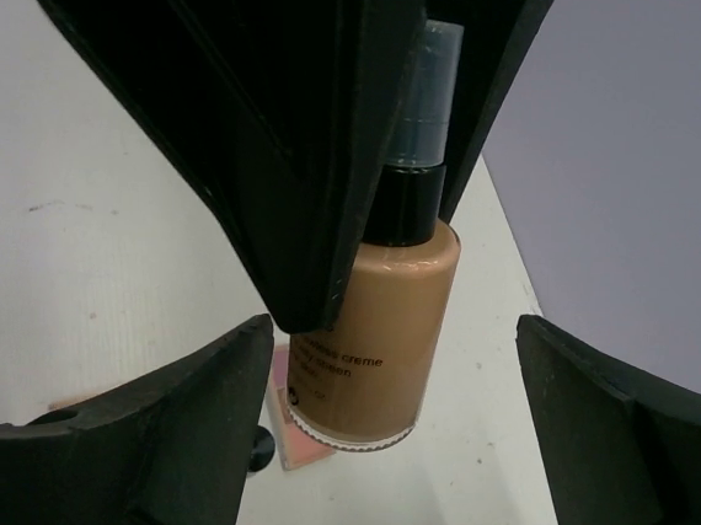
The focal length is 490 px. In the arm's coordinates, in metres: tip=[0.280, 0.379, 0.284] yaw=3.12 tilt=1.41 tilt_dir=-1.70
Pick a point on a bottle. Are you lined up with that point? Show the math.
Bottle: pixel (359, 373)
Going straight down, the gripper lands at: (166, 451)
Gap right in the picture ≈ -0.024 m, after correcting for the viewing angle (in raw pixels, the point is right of the landing spot)
Gap up in the picture ≈ -0.025 m, after correcting for the viewing angle (in raw pixels, the point is above the landing spot)
Picture right, in the arm's axes = (cos(yaw), sin(yaw)) = (cos(3.12), sin(3.12)) = (-1.000, 0.022)
Picture up, in the arm's axes = (-sin(yaw), cos(yaw)) = (-0.022, -1.000)
Move = gap right × picture right + gap up × picture up = -0.024 × (-1.000, 0.022) + (-0.025) × (-0.022, -1.000) = (0.025, 0.024) m
New position = tip + move = (0.280, 0.379) + (0.025, 0.024) = (0.305, 0.403) m
Distance to move = √(0.025² + 0.024²) = 0.035 m
Lined up (within 0.02 m)? 0.035 ≥ 0.02, so no
